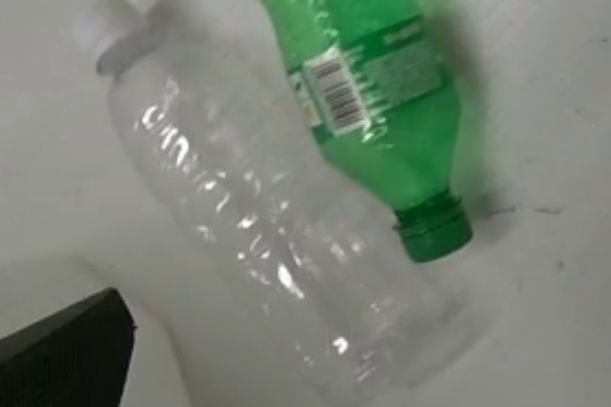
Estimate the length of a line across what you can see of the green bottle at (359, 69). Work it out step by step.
Real span ≈ 5.7 cm
Edge pixels: (298, 94), (432, 40)
Span in pixels = sqrt((432 - 298)^2 + (94 - 40)^2) = 144 px
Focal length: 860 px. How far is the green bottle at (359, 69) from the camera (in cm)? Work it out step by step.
Depth = focal length * real span / span in pixels = 860 * 5.7 / 144 = 34.0 cm
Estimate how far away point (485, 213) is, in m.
0.391
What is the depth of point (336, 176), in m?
0.406
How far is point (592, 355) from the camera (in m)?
0.398
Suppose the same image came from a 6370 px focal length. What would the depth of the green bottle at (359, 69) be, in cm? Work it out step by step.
Depth = focal length * real span / span in pixels = 6370 * 5.7 / 144 = 252.1 cm
